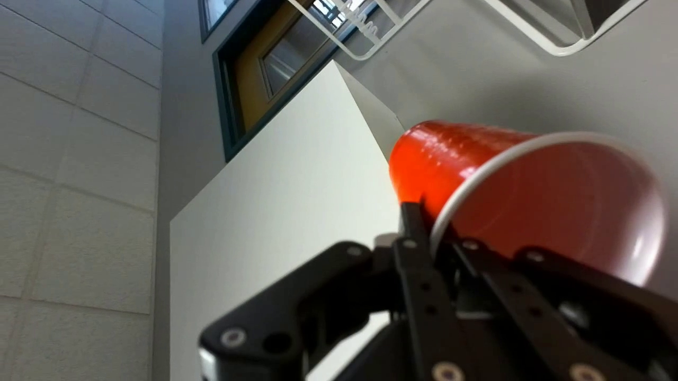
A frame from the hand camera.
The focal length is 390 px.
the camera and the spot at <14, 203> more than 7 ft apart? Nope.
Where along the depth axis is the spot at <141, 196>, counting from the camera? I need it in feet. 5.1 ft.
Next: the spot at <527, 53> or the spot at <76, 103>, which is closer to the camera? The spot at <527, 53>.
